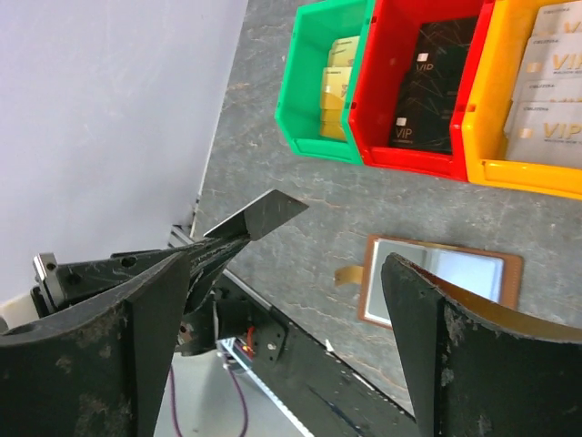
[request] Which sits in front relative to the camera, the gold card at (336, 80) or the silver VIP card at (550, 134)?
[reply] the silver VIP card
